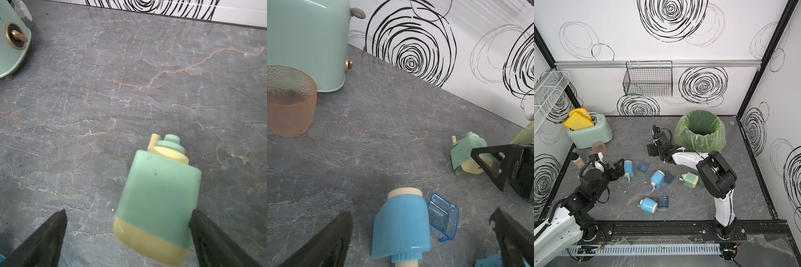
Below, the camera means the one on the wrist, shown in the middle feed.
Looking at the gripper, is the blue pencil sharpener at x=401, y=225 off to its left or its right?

left

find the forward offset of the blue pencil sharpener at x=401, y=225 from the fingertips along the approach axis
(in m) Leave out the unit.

0.045

